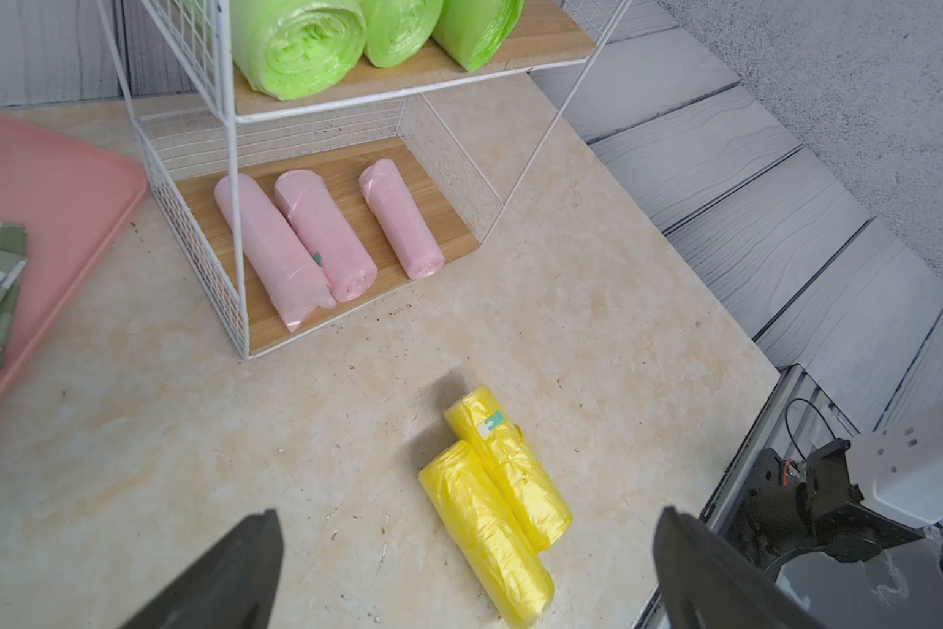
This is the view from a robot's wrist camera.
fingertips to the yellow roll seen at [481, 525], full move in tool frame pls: right 1.9 cm, then down 21.2 cm, then forward 15.1 cm
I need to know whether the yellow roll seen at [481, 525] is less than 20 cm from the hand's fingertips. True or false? false
